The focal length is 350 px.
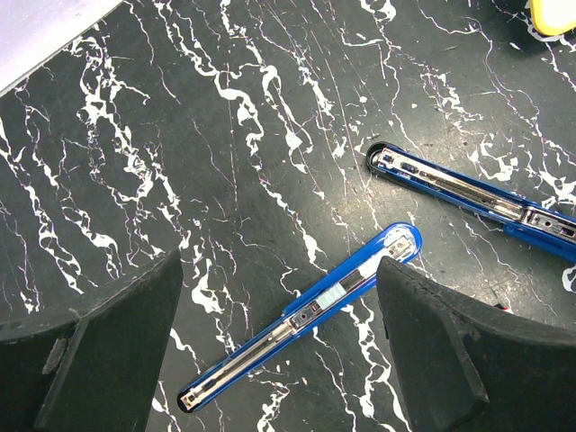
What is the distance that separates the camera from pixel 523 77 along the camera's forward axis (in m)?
0.320

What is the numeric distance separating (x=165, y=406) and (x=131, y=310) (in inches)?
13.51

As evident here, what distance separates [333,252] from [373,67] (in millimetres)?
187

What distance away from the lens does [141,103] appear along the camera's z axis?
15.74 inches

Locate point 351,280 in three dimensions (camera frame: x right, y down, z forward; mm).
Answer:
(64, 56, 321)

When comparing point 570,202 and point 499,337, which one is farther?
point 570,202

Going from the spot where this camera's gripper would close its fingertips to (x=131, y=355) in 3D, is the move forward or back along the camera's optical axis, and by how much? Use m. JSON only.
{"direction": "back", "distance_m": 0.049}

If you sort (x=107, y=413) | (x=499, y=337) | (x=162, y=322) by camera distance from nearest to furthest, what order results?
1. (x=499, y=337)
2. (x=107, y=413)
3. (x=162, y=322)

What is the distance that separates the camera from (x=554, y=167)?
31.2 cm

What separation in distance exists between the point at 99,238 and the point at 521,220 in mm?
427

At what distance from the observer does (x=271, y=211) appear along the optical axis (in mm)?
364

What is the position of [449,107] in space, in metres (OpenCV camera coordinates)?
(0.160, -0.105, 0.332)

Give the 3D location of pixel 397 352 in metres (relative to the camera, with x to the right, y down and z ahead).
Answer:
(0.040, 0.046, 0.121)

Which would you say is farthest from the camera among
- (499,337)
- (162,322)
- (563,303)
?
(563,303)

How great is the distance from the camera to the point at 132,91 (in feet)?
1.322

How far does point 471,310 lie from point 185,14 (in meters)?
0.425

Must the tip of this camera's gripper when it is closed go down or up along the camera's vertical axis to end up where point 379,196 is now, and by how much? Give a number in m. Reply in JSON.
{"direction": "up", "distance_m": 0.040}

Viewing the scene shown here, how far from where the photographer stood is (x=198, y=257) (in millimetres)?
379

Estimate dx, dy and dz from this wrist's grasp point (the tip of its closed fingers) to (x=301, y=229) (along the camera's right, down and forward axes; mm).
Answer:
(22, -7, 208)

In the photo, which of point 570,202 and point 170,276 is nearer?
point 170,276

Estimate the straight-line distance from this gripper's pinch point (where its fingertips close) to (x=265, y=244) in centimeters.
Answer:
21.6

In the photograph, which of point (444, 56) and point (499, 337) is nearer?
point (499, 337)

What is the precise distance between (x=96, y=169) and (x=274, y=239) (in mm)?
228

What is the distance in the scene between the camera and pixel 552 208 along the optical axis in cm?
31.2

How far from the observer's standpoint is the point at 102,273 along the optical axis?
40.2 centimetres

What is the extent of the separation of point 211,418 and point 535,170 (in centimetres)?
39.9

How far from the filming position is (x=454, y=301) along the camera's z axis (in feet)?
0.301
